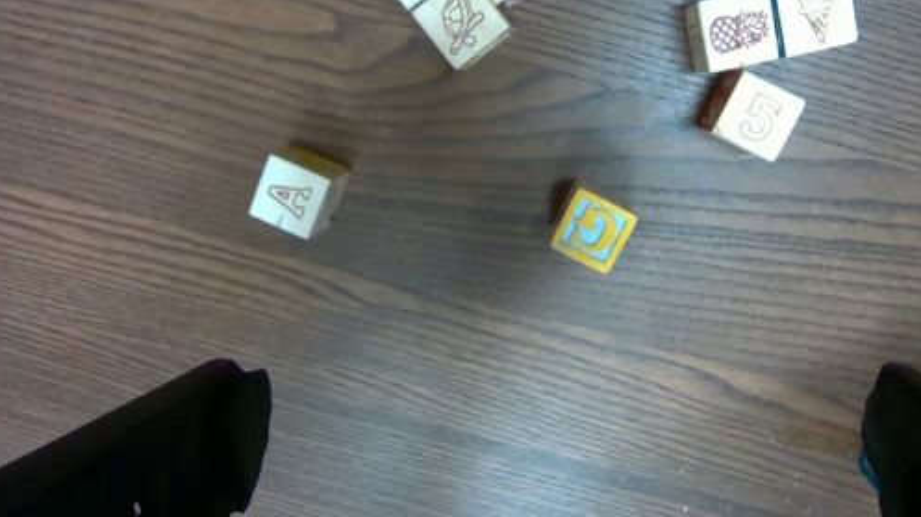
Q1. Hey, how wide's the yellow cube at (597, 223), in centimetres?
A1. The physical width of the yellow cube at (597, 223) comes out to 3.2 centimetres.

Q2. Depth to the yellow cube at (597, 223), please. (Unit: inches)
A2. The camera sees the yellow cube at (597, 223) at a depth of 10.4 inches.

